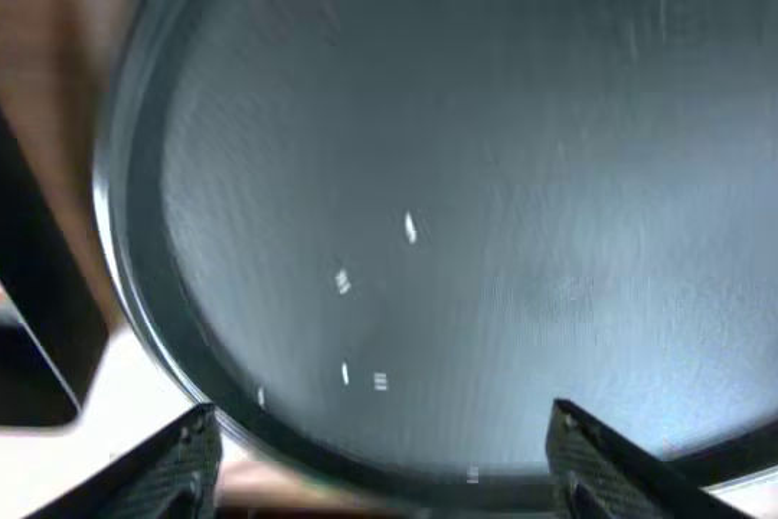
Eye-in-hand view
How does the arm need to move the fingertips, in the gripper frame, to reach the large round black tray at x=503, y=216?
=> Right by 4.5 cm, up by 0.8 cm, forward by 9.8 cm
